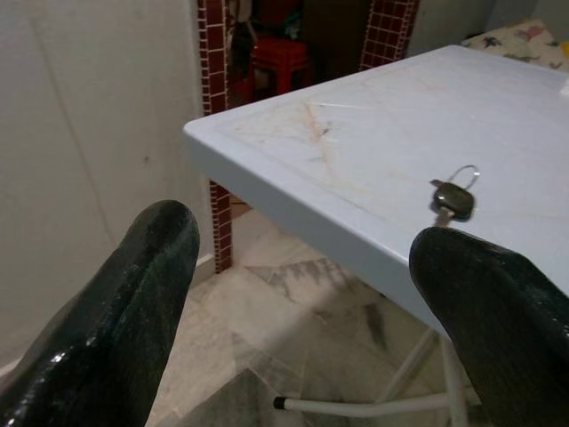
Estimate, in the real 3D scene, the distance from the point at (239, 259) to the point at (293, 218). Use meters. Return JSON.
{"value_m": 0.914}
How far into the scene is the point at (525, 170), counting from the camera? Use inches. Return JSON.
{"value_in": 14.5}
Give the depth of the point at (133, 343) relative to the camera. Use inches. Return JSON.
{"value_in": 2.5}
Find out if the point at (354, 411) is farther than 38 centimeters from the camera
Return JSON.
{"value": true}
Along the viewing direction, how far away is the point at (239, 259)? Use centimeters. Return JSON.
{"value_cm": 119.5}
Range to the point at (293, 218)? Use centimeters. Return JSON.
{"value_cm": 30.8}
